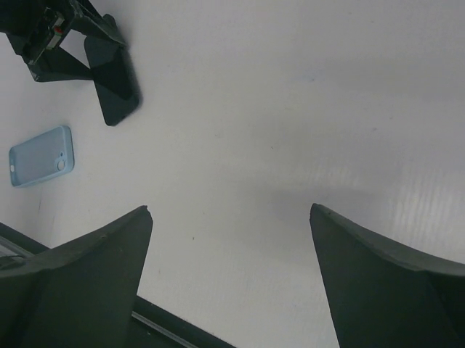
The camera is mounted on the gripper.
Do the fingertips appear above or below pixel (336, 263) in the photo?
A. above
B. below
A. above

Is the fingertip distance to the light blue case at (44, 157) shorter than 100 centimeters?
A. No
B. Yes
B. Yes

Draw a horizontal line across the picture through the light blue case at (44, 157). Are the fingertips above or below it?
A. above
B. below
B. below

